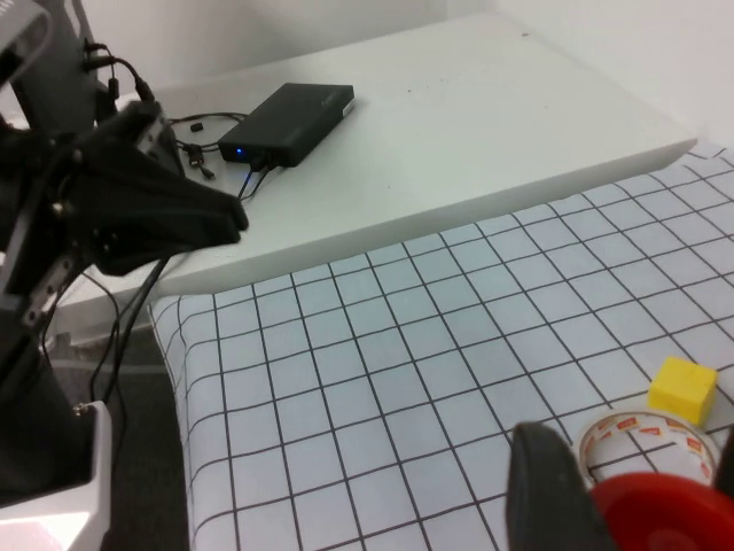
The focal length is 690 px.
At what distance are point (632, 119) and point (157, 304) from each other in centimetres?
60.6

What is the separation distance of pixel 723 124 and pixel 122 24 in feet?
3.523

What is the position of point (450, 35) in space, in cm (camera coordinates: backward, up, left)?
(-123.1, 44.2, -16.2)

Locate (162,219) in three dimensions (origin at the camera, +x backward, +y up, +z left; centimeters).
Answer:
(-31.2, 2.9, 8.8)

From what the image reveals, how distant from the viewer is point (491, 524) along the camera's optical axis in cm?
43.1

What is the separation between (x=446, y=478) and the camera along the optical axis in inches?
18.21

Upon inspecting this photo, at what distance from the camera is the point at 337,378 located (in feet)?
1.809

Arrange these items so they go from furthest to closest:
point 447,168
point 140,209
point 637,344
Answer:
point 447,168 → point 637,344 → point 140,209

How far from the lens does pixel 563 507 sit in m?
0.084

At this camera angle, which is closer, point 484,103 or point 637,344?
point 637,344

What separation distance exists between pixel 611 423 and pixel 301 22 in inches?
45.97

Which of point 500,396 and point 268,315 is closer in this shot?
point 500,396

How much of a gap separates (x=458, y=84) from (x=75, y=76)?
0.533 metres

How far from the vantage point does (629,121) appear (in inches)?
33.83

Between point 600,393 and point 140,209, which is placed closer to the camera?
point 140,209

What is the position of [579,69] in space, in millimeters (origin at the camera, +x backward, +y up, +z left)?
(-1013, 313, -321)

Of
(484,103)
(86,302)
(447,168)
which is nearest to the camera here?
(86,302)

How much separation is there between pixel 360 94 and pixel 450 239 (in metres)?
0.477

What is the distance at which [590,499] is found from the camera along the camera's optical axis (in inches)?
3.43

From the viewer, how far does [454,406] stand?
510 millimetres

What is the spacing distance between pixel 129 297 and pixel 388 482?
385mm

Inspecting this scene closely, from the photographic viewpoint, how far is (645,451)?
0.455 metres

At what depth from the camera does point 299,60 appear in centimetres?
123.9
